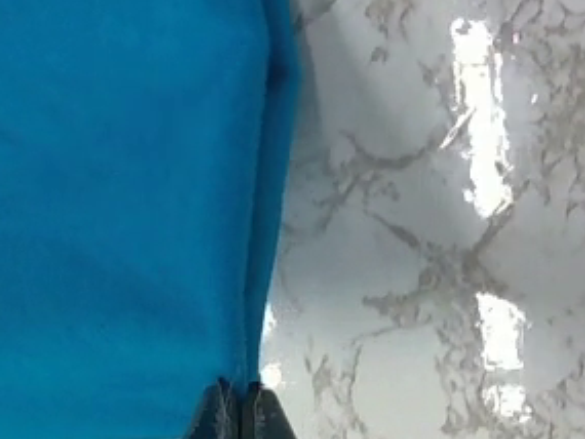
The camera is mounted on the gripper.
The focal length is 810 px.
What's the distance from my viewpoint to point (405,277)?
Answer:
It's roughly 7.1 in from the lens.
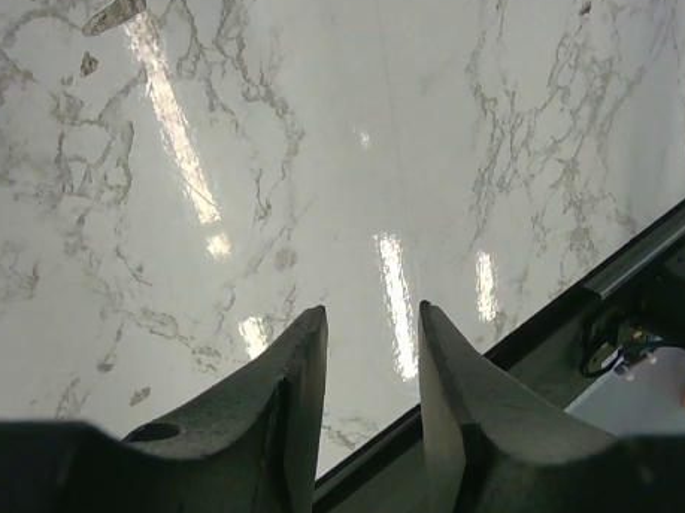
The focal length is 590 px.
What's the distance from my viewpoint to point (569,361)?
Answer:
It's roughly 21.0 in from the lens.
